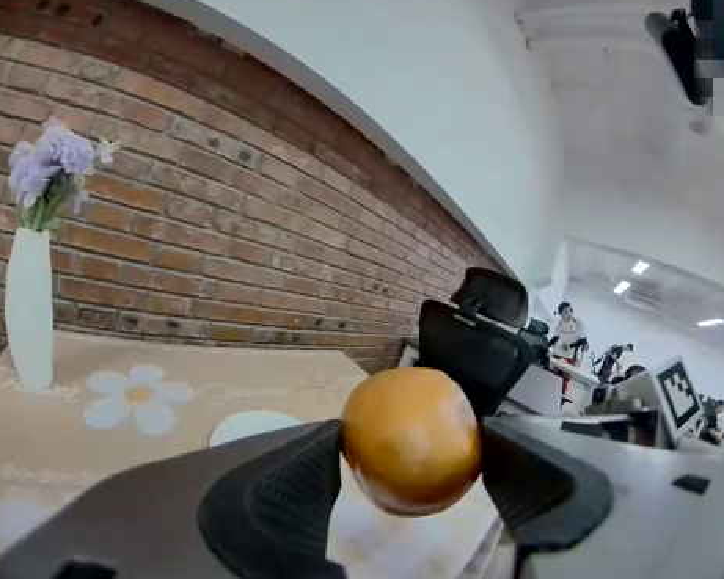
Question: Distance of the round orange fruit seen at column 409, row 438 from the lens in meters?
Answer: 0.068

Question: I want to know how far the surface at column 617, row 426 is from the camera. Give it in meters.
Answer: 0.102

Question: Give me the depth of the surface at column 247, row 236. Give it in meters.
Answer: 0.655

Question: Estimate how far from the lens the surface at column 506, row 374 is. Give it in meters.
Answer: 0.708

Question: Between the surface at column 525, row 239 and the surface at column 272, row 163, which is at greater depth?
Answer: surface at column 525, row 239

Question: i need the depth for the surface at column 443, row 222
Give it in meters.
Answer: 1.165

